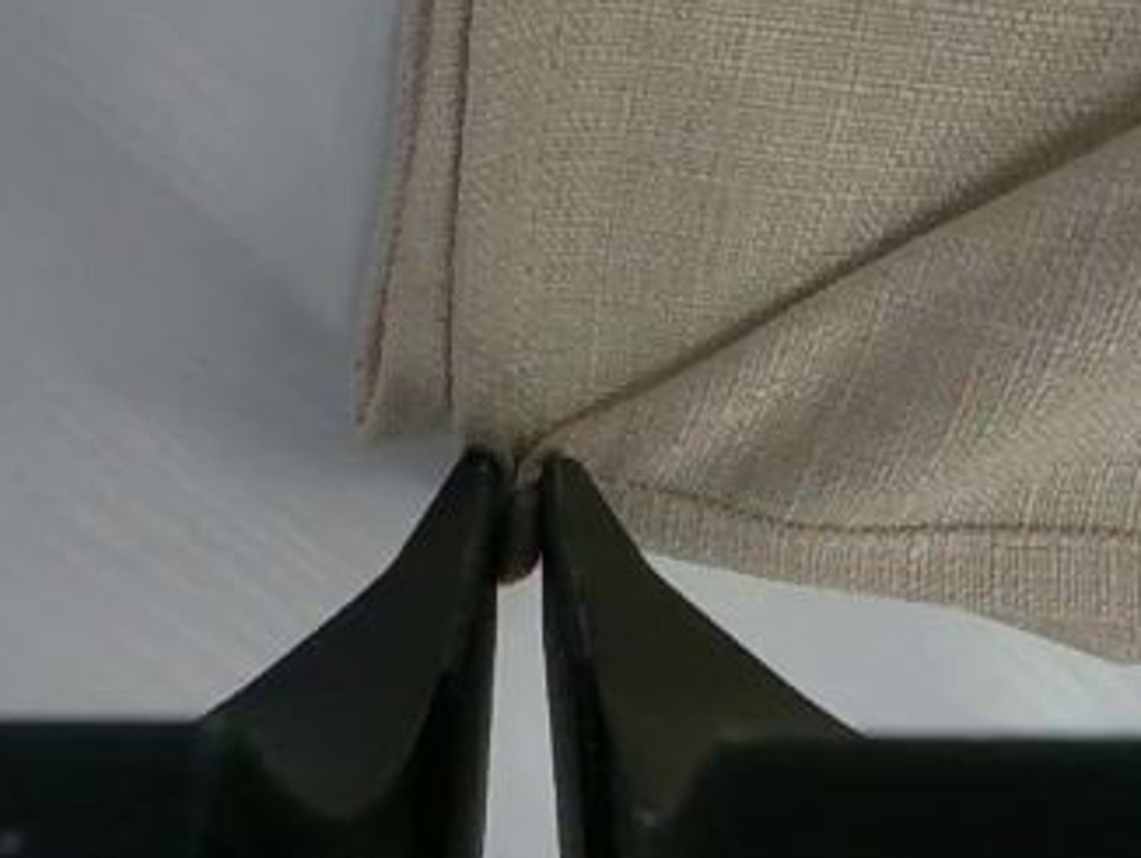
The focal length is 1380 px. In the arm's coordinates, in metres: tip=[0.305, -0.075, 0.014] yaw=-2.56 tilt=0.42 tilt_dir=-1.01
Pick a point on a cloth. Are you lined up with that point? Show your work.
Cloth: pixel (1027, 127)
Going straight down, the gripper lands at: (505, 504)
Gap right in the image ≈ 0.048 m
Gap up in the image ≈ 0.045 m
Image right, in the arm's axes = (cos(yaw), sin(yaw)) = (cos(-2.56), sin(-2.56)) = (-0.836, -0.549)
Image up, in the arm's axes = (-sin(yaw), cos(yaw)) = (0.549, -0.836)
Move = gap right × image right + gap up × image up = 0.048 × (-0.836, -0.549) + 0.045 × (0.549, -0.836) = (-0.015, -0.064) m
Goal = tip + move = (0.305, -0.075) + (-0.015, -0.064) = (0.290, -0.139) m
Distance to move = √((-0.015)² + (-0.064)²) = 0.066 m
Lined up (within 0.02 m)? 0.066 ≥ 0.02, so no
